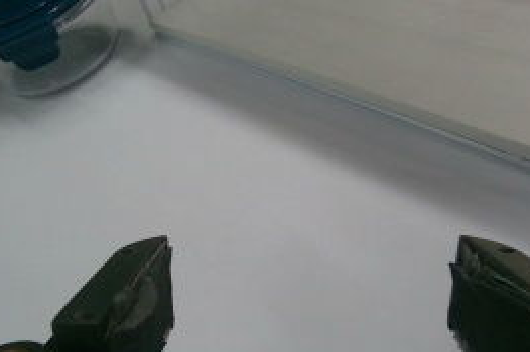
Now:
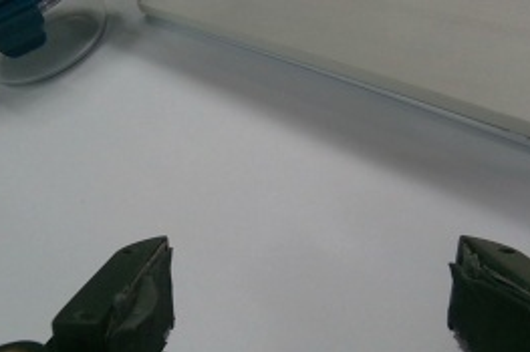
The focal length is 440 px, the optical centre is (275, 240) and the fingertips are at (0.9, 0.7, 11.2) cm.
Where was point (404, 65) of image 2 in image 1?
[405, 86]
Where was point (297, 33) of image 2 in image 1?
[302, 53]
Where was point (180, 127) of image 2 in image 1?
[188, 141]
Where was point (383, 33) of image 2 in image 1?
[386, 55]
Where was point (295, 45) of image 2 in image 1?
[300, 64]
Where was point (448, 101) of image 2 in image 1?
[447, 122]
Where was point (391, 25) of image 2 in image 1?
[394, 47]
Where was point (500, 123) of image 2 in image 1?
[496, 144]
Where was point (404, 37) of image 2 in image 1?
[405, 59]
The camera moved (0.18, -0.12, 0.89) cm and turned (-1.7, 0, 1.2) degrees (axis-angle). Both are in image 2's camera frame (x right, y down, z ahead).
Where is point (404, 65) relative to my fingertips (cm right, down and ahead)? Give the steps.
Match in image 1: (405, 86)
Lens distortion: small
Corrected for the turn = (405, 86) rotated by (1.7, 0, -1.2) degrees = (403, 68)
Disparity in y = 68 - 65 = 3 px, too small to triangulate
Depth by eye ≈ 26.0 cm
Right of the camera ≈ 7.7 cm
Down from the camera ≈ -10.5 cm
From the fingertips = (right, down, depth) - fingertips = (7.7, -10.5, 26.0) - (0.9, 0.7, 11.2) = (6.8, -11.2, 14.8) cm
Would closing now pinch that exact spot? no
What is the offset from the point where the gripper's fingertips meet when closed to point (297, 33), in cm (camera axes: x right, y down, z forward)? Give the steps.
Match in image 1: (302, 53)
Lens distortion: small
Corrected for the turn = (302, 53) rotated by (1.7, 0, -1.2) degrees = (298, 37)
Disparity in y = 37 - 33 = 4 px, too small to triangulate
Depth by eye ≈ 30.3 cm
Right of the camera = (x - centre x) × depth / focal length = (297 - 275) × 30.3 / 440 = 1.5 cm
Down from the camera = (y - centre y) × depth / focal length = (33 - 240) × 30.3 / 440 = -14.3 cm
From the fingertips = (right, down, depth) - fingertips = (1.5, -14.3, 30.3) - (0.9, 0.7, 11.2) = (0.6, -15.0, 19.1) cm
Would closing now pinch that exact spot? no
